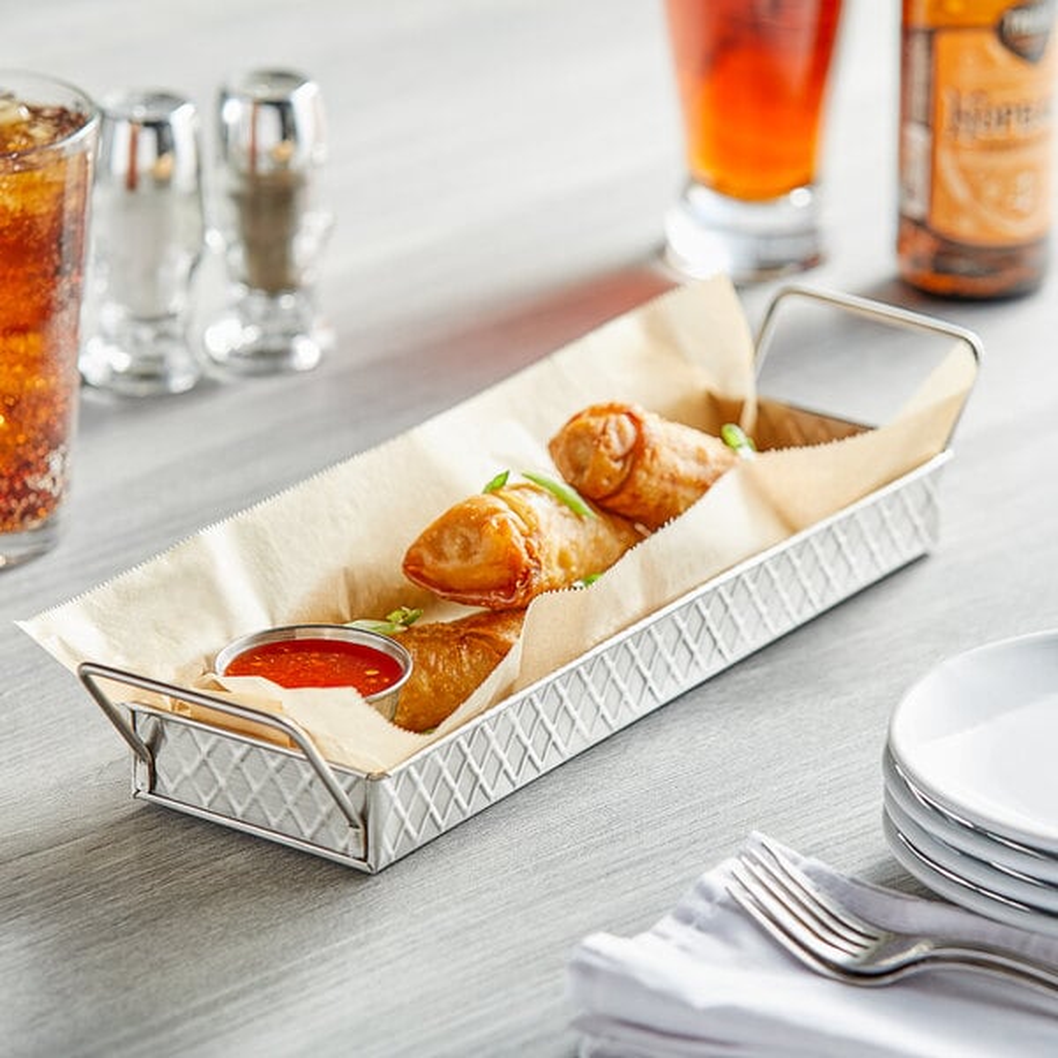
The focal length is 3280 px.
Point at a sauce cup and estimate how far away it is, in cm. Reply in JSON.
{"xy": [323, 660], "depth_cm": 106.9}
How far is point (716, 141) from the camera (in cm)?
148.7
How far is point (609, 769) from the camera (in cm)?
107.6
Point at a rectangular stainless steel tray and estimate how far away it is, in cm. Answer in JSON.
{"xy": [531, 711], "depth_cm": 104.6}
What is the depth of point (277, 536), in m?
1.126
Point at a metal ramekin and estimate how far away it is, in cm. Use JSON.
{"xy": [328, 633], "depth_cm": 107.6}
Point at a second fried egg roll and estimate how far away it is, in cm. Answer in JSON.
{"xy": [514, 547], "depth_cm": 110.6}
